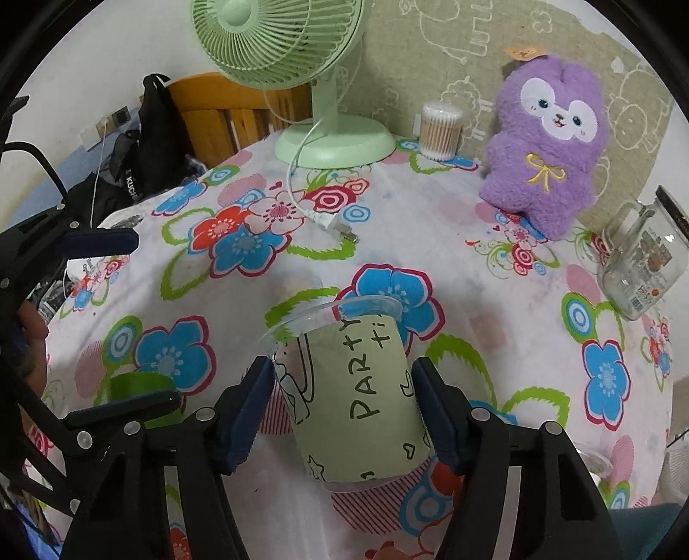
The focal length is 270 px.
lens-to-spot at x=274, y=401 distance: 150 millimetres
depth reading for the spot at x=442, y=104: 274 millimetres
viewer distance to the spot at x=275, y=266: 210 millimetres
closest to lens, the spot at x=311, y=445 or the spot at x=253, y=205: The spot at x=311, y=445
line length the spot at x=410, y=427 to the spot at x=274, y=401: 93 millimetres
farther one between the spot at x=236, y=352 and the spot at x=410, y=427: The spot at x=236, y=352
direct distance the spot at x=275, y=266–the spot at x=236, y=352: 77 millimetres
